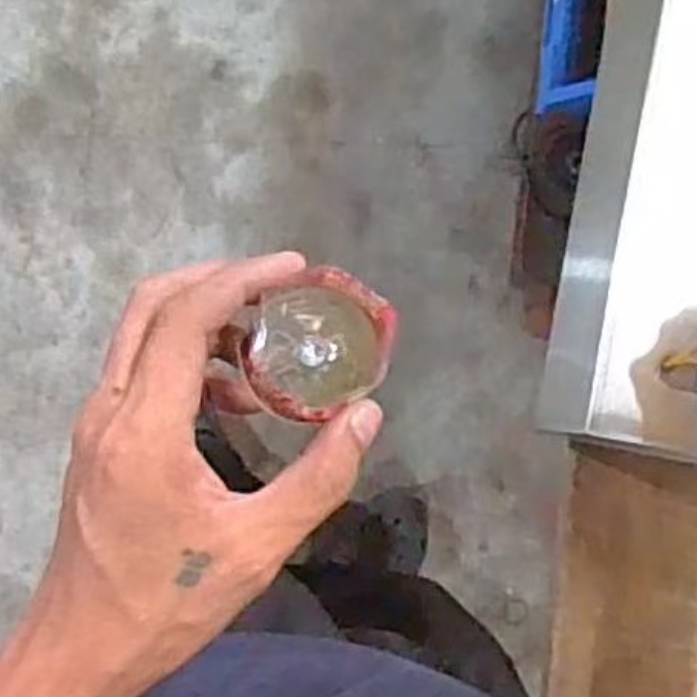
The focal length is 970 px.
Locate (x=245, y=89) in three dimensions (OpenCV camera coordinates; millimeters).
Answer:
(-137, -346, 1290)

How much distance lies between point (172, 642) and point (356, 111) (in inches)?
42.08

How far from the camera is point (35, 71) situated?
1.27m

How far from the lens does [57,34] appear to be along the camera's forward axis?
1277 millimetres

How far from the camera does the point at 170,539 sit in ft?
1.00

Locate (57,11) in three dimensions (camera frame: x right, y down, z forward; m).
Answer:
(-0.387, -0.448, 1.278)

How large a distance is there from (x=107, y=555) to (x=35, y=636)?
4.1 cm

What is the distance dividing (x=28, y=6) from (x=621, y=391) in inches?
42.95

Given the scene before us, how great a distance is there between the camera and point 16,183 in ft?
4.16

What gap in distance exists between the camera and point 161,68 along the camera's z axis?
1.28 meters

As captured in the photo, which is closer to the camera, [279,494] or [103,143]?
[279,494]

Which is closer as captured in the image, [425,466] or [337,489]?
[337,489]

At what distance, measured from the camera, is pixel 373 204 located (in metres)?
1.29

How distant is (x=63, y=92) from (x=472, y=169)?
0.55 metres

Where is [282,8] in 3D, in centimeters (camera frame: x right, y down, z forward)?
(-8.9, -45.7, 130.0)

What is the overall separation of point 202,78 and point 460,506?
2.167 ft

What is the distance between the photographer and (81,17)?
1279 millimetres

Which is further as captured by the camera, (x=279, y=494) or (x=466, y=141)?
(x=466, y=141)

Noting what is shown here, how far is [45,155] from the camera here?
1.27 metres

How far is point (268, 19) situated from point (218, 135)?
6.78 inches

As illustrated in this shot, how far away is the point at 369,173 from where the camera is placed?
1294 millimetres
